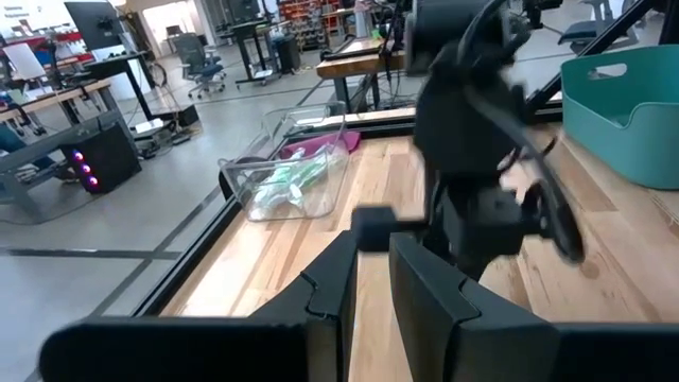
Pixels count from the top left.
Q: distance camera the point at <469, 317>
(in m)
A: 0.06m.
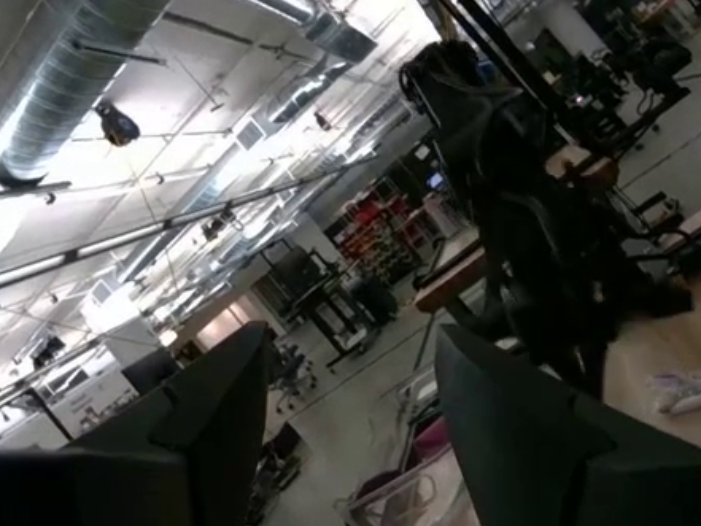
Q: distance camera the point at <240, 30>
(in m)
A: 4.54m.
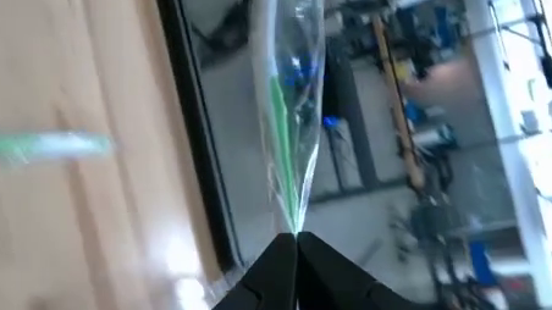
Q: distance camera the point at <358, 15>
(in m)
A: 3.25m.
